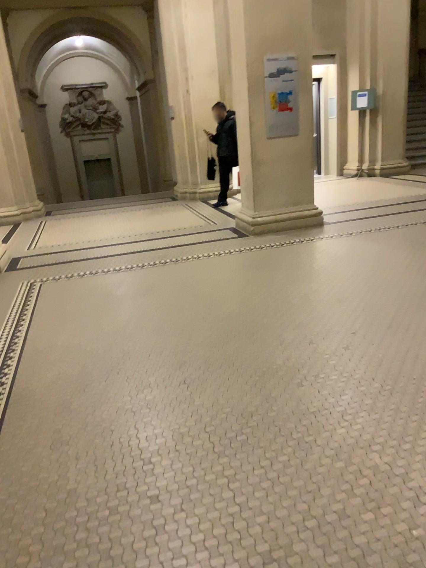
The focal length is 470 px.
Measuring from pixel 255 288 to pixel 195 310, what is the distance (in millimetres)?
640

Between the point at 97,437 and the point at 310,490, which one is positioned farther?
the point at 97,437

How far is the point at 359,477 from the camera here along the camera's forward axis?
6.08ft

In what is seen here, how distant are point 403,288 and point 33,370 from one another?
2.77m

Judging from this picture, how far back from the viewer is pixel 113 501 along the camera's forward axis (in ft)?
6.04

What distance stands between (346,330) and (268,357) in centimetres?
61

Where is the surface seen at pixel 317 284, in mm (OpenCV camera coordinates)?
(897, 53, 4004)

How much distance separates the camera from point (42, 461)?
211cm

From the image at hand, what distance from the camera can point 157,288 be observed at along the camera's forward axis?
4.28 meters

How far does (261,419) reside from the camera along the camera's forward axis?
7.44ft

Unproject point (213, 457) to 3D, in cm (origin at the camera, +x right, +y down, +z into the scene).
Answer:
(0, 78, 204)

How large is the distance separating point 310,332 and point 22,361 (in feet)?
6.30

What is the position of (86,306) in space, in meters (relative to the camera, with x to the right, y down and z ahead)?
(-1.07, 0.24, 3.99)

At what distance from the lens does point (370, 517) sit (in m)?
1.67

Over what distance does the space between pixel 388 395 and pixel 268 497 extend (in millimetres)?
931

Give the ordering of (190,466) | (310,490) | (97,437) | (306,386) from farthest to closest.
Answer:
(306,386) > (97,437) > (190,466) > (310,490)

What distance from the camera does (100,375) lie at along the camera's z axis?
2836 millimetres

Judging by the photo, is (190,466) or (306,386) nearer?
(190,466)

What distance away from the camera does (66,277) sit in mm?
4992

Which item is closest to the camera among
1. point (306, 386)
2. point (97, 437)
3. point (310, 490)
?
point (310, 490)

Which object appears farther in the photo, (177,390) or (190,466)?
(177,390)

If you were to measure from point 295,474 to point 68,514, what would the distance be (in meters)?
0.89

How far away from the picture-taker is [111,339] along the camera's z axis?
332cm
